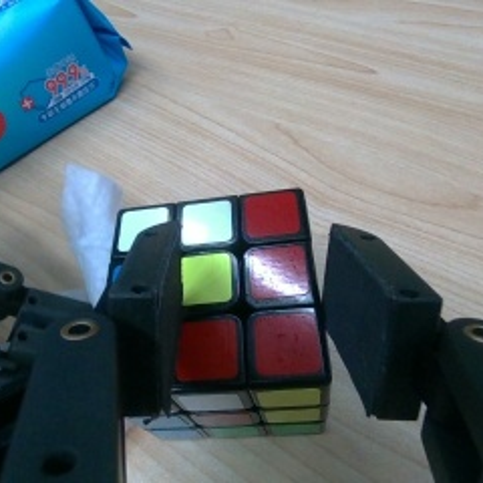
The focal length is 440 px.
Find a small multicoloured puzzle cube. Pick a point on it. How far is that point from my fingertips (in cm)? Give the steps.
Where the fingertips would meet: pixel (245, 266), depth ≈ 11.2 cm
Small multicoloured puzzle cube: pixel (250, 385), depth ≈ 8.6 cm
Ahead = object depth - fingertip depth = 8.6 - 11.2 = -2.6 cm
Right of the fingertips ≈ -0.1 cm
Down from the fingertips ≈ 2.2 cm
Distance = sqrt(ahead^2 + right^2 + down^2) = sqrt((-2.6)^2 + (-0.1)^2 + 2.2^2) = 3.4 cm
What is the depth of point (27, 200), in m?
0.225
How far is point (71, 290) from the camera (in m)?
0.188
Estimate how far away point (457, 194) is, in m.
0.178
